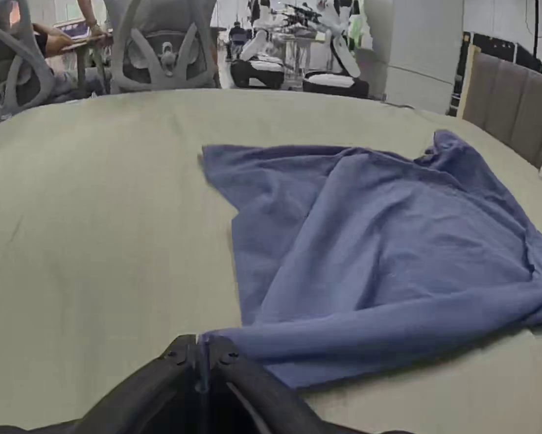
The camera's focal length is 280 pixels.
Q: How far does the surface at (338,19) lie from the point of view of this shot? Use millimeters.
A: ~2338 millimeters.
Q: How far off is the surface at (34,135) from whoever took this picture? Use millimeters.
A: ~486 millimeters.
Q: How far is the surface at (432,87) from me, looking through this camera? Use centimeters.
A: ~284.3 centimeters.
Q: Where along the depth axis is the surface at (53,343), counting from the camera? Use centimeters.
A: ~14.5 centimeters.
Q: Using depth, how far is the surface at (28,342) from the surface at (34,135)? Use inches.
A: ~23.8 inches.
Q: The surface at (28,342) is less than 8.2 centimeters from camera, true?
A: No.
